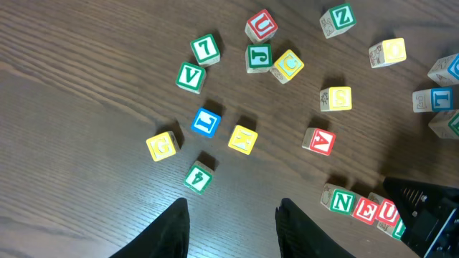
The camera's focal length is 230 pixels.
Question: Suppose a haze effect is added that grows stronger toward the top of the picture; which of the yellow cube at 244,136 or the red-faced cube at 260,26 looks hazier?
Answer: the red-faced cube

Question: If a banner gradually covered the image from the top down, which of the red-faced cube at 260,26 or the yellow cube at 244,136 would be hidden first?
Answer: the red-faced cube

